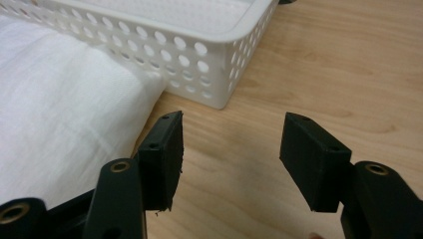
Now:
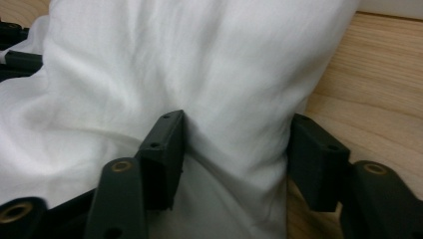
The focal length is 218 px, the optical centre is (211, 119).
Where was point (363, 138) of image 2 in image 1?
hidden
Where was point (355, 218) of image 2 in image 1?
on the gripper
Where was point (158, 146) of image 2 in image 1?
on the gripper
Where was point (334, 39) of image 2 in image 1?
[132, 116]
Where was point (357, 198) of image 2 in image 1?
on the gripper
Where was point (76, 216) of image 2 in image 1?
on the gripper
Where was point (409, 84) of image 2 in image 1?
[186, 140]
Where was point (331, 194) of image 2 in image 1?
on the gripper
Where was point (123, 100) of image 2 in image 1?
out of view
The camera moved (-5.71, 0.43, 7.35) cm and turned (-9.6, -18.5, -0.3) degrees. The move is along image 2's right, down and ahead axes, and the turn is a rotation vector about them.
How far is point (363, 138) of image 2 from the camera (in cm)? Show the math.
Match in image 1: hidden, so can't triangulate
Estimated depth ≈ 9.9 cm
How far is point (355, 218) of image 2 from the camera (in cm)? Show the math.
Match in image 1: it moves with the camera, so can't triangulate
Estimated depth ≈ 5.9 cm
